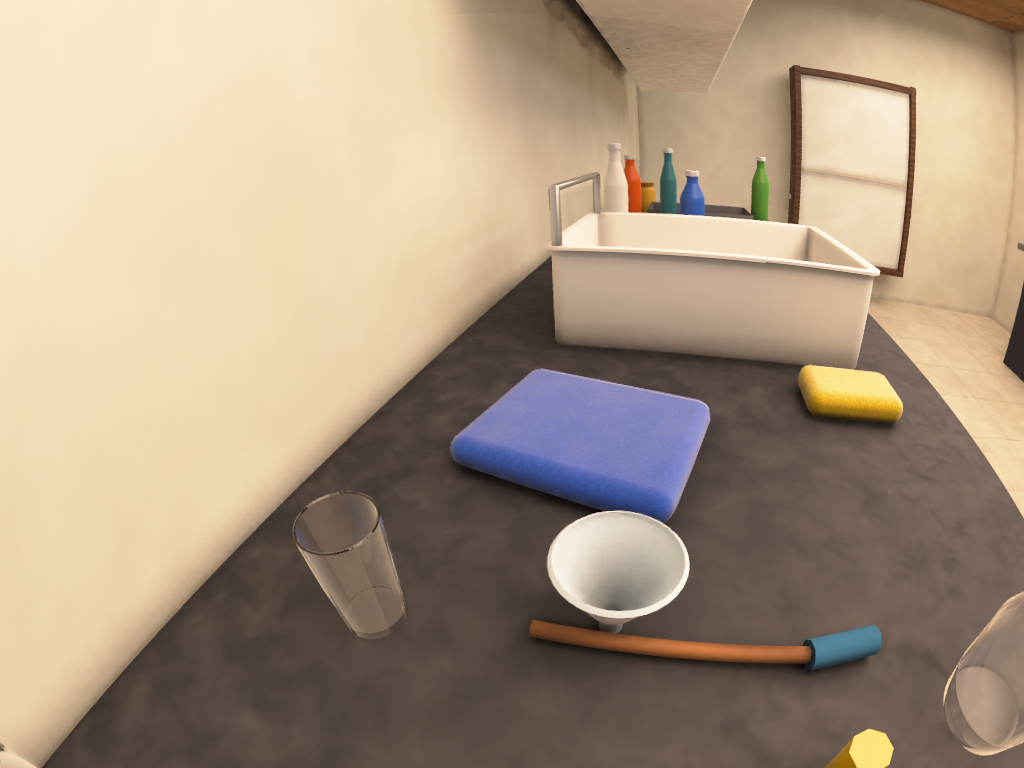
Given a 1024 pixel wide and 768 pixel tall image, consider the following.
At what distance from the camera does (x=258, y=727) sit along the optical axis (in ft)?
0.701

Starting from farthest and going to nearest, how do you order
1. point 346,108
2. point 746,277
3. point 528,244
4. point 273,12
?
point 528,244, point 746,277, point 346,108, point 273,12

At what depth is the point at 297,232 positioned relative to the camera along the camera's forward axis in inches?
16.27

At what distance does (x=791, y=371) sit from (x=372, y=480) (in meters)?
0.548

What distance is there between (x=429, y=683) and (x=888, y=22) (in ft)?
16.776

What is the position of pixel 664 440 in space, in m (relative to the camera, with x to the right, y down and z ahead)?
(0.137, 0.051, 0.407)

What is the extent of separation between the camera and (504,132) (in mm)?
871

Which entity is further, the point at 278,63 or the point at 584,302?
the point at 584,302

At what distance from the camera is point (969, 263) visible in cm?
292.1

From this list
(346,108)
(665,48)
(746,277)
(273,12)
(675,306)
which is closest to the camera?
(273,12)

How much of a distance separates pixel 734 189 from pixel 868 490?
13.307 ft

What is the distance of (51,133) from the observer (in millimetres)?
166

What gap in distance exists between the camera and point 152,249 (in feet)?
0.879

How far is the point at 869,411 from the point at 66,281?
74.1 centimetres

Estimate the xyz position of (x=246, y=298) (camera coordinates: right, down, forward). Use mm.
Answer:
(-233, -75, 366)

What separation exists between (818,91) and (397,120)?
3.977 m

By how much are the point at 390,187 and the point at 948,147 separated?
4.941m

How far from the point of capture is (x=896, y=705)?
0.177 m

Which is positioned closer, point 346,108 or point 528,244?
point 346,108

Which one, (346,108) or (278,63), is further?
(346,108)

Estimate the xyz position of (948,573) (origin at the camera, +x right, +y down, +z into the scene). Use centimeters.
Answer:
(35.9, 15.6, 24.7)

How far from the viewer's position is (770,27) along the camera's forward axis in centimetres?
277.0

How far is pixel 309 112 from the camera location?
392mm
